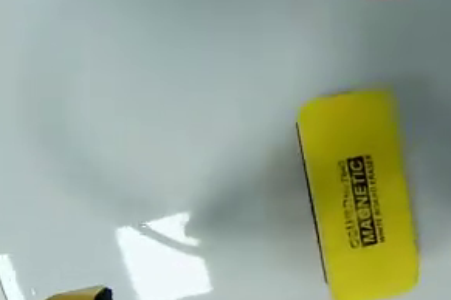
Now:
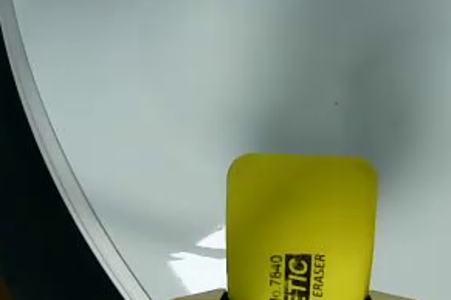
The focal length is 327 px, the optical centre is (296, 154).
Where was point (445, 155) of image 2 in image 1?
[195, 106]
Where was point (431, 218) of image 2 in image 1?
[161, 167]
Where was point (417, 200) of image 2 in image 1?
[152, 141]
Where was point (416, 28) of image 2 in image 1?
out of view
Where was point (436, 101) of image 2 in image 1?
[204, 51]
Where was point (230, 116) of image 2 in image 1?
[53, 32]
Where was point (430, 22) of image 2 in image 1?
out of view
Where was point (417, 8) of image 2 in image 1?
out of view
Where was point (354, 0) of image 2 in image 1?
out of view
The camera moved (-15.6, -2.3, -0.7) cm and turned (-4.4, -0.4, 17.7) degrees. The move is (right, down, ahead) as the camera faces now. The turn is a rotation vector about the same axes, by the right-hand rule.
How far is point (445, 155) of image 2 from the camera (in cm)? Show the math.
Match in image 1: (195, 106)
Lens distortion: too large to triangulate
Estimated depth: about 18.6 cm
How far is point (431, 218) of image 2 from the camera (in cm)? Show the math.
Match in image 1: (161, 167)
Lens distortion: too large to triangulate
Estimated depth: about 18.7 cm
